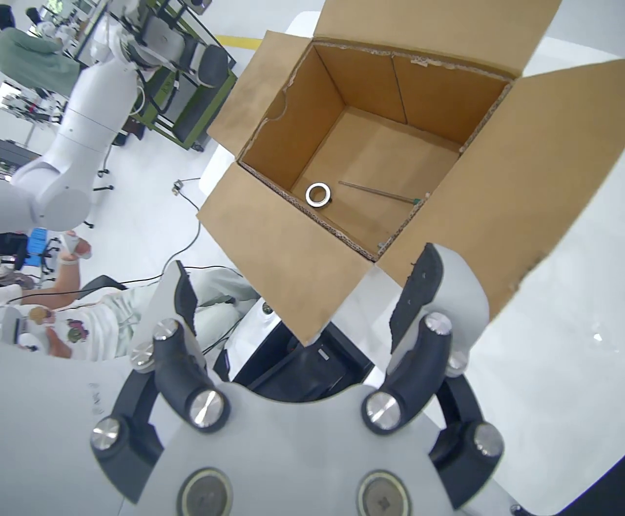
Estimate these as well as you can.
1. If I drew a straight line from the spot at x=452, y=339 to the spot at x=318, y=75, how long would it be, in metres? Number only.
0.473
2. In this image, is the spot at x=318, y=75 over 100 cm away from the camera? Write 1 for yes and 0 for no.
0
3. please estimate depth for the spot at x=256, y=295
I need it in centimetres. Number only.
100.2
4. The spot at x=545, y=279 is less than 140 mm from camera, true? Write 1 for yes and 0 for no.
0
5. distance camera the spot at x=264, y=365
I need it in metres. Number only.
0.821
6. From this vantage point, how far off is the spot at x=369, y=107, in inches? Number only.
16.5
